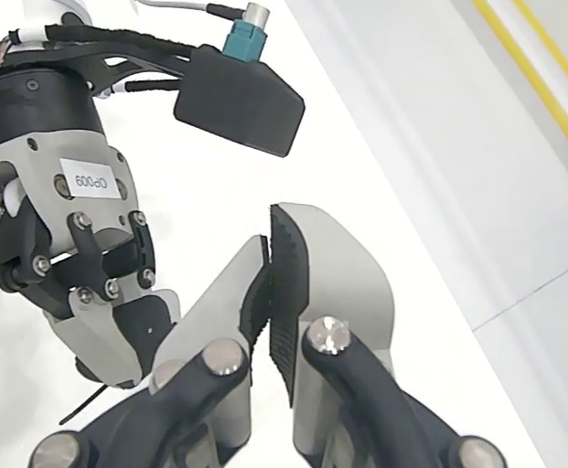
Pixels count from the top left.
[request] How far is the surface at (46, 156) from where the picture was taken?
[reply] 191 millimetres
[request] How far is the surface at (409, 15) from where the picture was taken?
[reply] 1542 millimetres
[request] How far is the surface at (530, 48) from where the picture was taken?
[reply] 1648 millimetres
[request] How far is the surface at (19, 247) from where the picture was taken?
[reply] 184 millimetres
[request] How far is the surface at (222, 230) from where the picture was taken?
[reply] 471 millimetres
[request] How far is the surface at (6, 380) from where the picture was taken?
[reply] 364 millimetres
[request] I'd like the distance from the camera to the surface at (81, 51).
[reply] 198 millimetres
